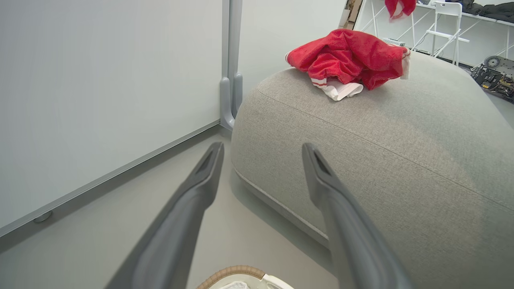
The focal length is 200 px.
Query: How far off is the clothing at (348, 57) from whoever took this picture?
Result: 34.7 cm
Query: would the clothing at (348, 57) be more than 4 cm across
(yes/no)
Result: yes
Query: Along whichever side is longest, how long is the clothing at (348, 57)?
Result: 23.1 cm
